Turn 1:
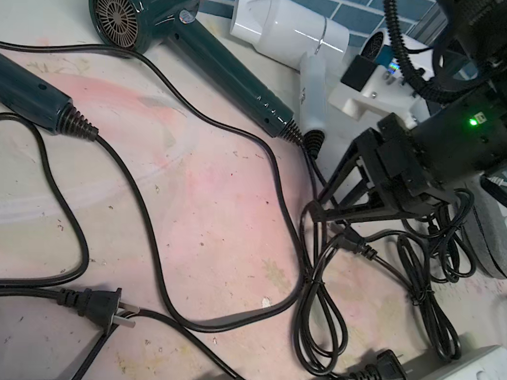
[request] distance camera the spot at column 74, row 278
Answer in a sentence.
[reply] The range from the camera to the spot at column 74, row 278 is 20.2 cm.
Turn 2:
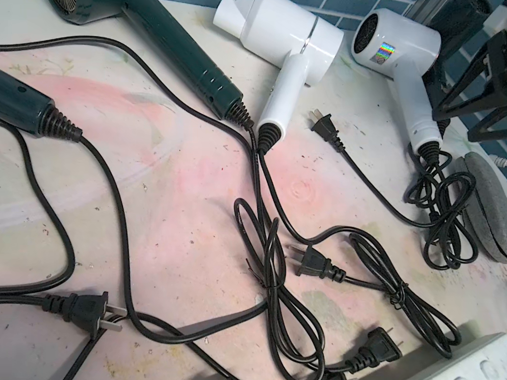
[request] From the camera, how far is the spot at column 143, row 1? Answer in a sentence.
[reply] In camera coordinates, the spot at column 143, row 1 has a depth of 34.8 cm.
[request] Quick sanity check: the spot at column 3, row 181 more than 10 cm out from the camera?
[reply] Yep
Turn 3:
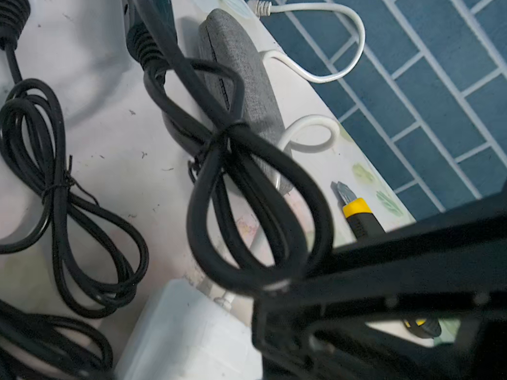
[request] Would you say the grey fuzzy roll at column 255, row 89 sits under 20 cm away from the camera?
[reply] Nope
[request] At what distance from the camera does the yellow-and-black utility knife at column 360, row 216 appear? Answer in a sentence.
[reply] From where the picture was taken, the yellow-and-black utility knife at column 360, row 216 is about 33.4 cm away.
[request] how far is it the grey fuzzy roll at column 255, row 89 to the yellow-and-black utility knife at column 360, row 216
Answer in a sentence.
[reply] The direct distance between the grey fuzzy roll at column 255, row 89 and the yellow-and-black utility knife at column 360, row 216 works out to 16.2 cm.
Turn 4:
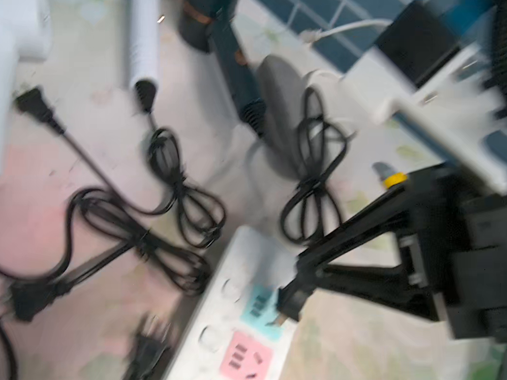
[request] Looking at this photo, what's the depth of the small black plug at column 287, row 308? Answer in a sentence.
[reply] The estimated depth of the small black plug at column 287, row 308 from the camera is 22.3 cm.
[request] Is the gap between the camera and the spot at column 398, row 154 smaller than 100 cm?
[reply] Yep
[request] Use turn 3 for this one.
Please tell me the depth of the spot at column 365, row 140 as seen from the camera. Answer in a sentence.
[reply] The distance between the lens and the spot at column 365, row 140 is 48.6 cm.
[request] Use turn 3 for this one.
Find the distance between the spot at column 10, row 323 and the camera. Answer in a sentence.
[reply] In camera coordinates, the spot at column 10, row 323 has a depth of 11.2 cm.
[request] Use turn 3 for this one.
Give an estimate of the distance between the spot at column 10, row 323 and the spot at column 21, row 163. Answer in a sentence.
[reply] Going straight from the spot at column 10, row 323 to the spot at column 21, row 163 covers 7.3 cm.
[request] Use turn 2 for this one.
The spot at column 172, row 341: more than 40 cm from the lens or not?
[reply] Nope
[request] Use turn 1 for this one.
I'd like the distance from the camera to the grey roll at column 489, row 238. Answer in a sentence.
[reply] The distance between the lens and the grey roll at column 489, row 238 is 43.8 cm.
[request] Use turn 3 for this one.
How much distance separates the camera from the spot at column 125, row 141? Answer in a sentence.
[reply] From where the picture was taken, the spot at column 125, row 141 is about 20.1 cm away.
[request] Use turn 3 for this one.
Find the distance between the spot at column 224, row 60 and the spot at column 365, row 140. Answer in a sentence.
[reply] The vector from the spot at column 224, row 60 to the spot at column 365, row 140 has a length of 29.4 cm.
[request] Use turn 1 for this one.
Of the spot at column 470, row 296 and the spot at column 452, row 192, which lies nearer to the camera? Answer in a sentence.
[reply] Of the spot at column 470, row 296 and the spot at column 452, row 192, the one in front from the camera's view is the spot at column 452, row 192.
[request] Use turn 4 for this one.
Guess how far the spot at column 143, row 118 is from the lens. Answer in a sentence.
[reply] The distance from the camera to the spot at column 143, row 118 comes out to 33.8 cm.
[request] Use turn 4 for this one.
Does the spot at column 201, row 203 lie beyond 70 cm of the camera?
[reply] Nope
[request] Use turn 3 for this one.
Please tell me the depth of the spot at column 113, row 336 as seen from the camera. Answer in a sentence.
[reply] Along the camera's viewing axis, the spot at column 113, row 336 is 14.5 cm out.
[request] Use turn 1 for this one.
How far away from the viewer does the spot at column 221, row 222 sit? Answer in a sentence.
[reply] As far as I can tell, the spot at column 221, row 222 is 29.3 cm from the camera.
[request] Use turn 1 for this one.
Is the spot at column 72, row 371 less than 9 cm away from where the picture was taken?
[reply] Nope
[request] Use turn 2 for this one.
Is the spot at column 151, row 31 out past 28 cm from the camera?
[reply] Yep
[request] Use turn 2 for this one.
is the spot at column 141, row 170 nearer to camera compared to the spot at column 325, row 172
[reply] Yep
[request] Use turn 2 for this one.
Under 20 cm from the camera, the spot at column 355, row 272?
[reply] Nope
